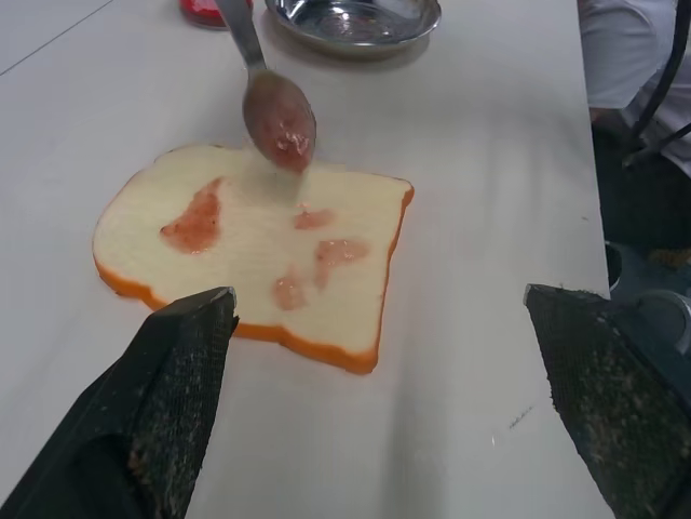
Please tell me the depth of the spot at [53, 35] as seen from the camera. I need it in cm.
31.7 cm, roughly.
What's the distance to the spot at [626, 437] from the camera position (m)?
I'd say 0.067 m.
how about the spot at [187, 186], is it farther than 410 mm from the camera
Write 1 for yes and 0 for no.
0
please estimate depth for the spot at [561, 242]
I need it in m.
Estimated at 0.230 m.
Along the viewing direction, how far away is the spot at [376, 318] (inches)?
Around 7.1 in.
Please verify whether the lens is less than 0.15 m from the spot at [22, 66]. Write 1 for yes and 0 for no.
0
